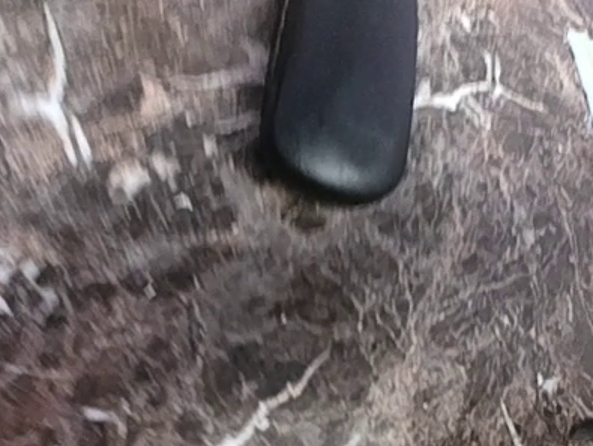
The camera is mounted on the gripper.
true distance the spot at pixel (x=197, y=14) to the spot at pixel (x=443, y=370): 7 inches
Euclidean the spot at pixel (x=535, y=140)–the spot at pixel (x=301, y=389): 8 inches
the spot at pixel (x=301, y=389) depth value: 7 inches
est. distance the spot at pixel (x=165, y=81) to the spot at pixel (x=539, y=113): 9 inches
range to the spot at pixel (x=422, y=370): 8 inches
the spot at pixel (x=443, y=370) observed depth: 8 inches
the spot at pixel (x=165, y=81) depth (from camera): 8 inches
distance from camera to the spot at pixel (x=539, y=113): 12 inches
